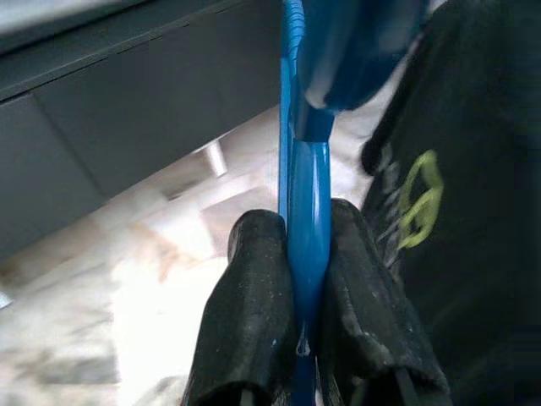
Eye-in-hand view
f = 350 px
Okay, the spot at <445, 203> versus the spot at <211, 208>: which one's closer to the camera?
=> The spot at <445, 203>
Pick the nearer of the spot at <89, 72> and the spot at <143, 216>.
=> The spot at <89, 72>
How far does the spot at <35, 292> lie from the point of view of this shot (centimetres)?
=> 97.2 cm
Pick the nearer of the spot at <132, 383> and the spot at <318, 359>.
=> The spot at <318, 359>
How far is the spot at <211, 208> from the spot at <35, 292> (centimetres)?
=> 54.7 cm
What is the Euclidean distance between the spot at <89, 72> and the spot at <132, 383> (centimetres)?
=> 68.7 cm
